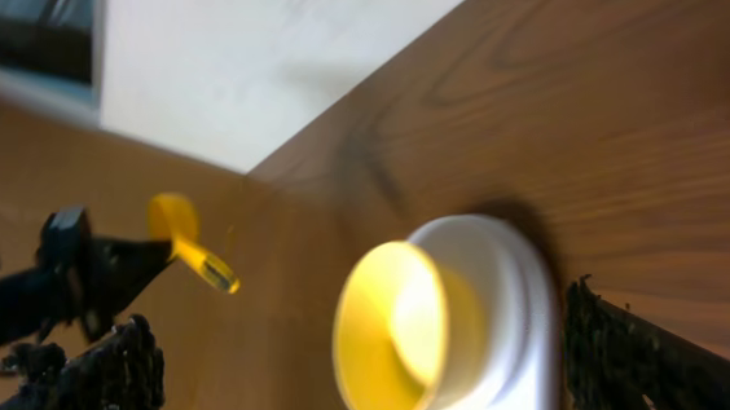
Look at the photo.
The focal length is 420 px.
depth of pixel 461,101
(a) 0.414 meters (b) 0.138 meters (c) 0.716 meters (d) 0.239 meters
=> a
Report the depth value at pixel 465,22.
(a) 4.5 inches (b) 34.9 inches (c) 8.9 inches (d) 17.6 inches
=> d
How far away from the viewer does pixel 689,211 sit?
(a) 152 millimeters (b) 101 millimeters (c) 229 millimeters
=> c
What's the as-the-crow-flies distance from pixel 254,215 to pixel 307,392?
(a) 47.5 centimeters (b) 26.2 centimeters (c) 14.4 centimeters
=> a
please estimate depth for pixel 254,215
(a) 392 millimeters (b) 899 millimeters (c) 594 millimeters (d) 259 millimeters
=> b
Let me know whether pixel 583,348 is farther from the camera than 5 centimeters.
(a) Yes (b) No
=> a
